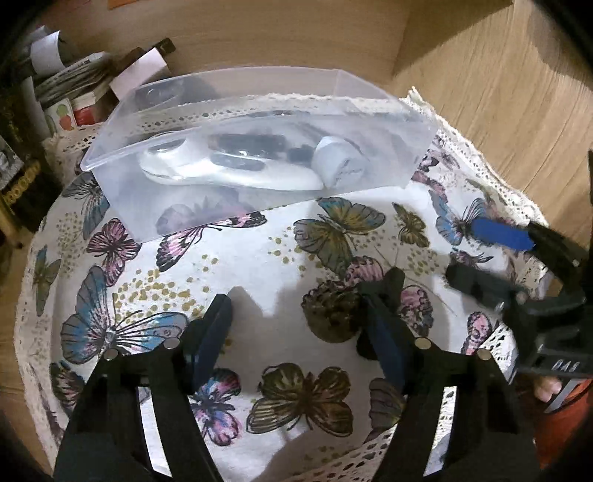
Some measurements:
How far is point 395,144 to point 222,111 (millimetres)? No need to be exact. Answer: My estimate is 216 mm.
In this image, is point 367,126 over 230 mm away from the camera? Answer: Nope
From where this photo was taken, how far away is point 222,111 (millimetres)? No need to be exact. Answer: It's 248 mm away.
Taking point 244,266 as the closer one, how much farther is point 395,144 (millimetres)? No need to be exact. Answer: I'd say 22 mm.
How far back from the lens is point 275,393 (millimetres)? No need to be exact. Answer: It's 94 mm away.
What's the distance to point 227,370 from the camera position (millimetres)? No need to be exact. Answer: Point 227,370 sits about 98 mm away.
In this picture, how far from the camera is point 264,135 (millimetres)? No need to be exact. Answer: The depth is 111 mm.
